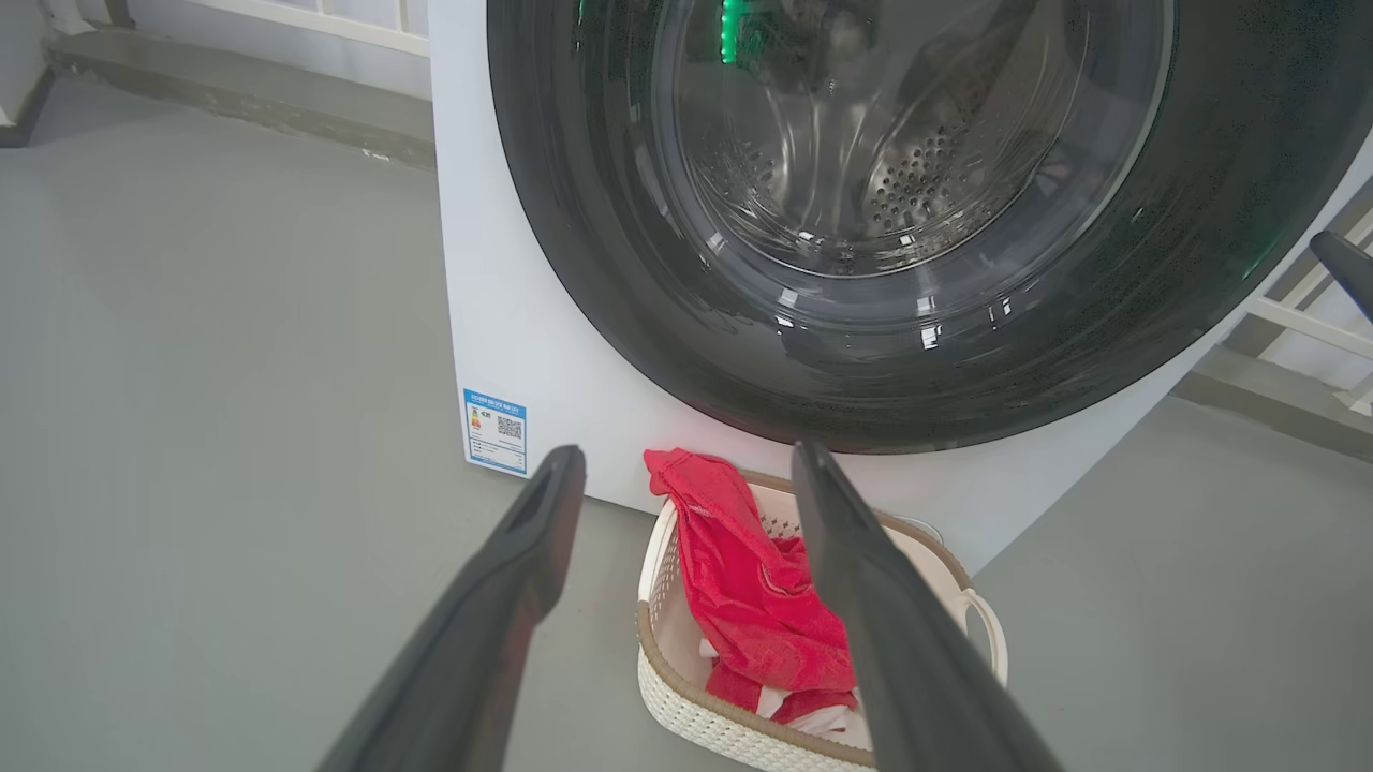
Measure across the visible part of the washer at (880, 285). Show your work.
Physical size ≈ 54.7 cm
Opposite edges: (448, 285), (1264, 285)
Size in the image = 1264 - 448 = 816 px
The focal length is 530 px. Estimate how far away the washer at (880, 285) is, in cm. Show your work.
Distance from the camera = focal length × physical size / size in the image = 530 × 54.7 / 816 = 35.5 cm
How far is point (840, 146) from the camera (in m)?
0.355
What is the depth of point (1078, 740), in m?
0.502
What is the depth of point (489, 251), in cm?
40.9
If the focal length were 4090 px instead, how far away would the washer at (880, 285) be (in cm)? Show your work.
Distance from the camera = focal length × physical size / size in the image = 4090 × 54.7 / 816 = 274.2 cm
